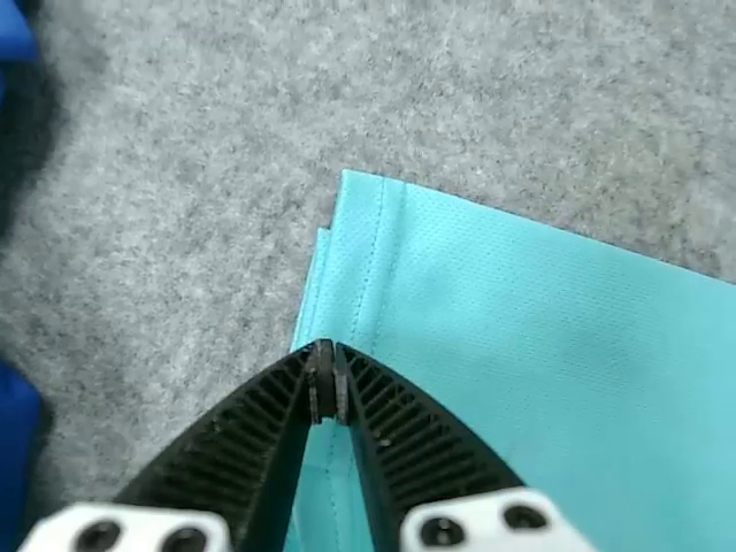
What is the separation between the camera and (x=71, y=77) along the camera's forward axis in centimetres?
15.4

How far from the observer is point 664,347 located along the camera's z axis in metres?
0.146

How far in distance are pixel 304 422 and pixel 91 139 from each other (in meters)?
0.104

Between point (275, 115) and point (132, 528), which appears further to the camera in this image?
point (275, 115)

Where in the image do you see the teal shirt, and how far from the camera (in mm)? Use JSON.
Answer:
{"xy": [518, 346], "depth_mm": 143}

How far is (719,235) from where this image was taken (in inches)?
6.37

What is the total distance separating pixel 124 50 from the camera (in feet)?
0.511

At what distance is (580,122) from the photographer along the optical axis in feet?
0.535

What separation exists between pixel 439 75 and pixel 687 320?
0.101 meters

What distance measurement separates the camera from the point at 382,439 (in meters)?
0.094

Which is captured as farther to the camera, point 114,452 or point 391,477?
point 114,452

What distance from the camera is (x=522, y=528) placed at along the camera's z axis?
75 mm

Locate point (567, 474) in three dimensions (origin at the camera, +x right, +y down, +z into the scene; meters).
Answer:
(0.057, 0.055, 0.142)

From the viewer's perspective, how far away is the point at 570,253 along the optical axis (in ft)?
0.481

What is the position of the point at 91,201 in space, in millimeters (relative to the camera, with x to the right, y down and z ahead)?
(-75, -19, 151)

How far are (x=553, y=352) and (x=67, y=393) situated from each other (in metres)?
0.134
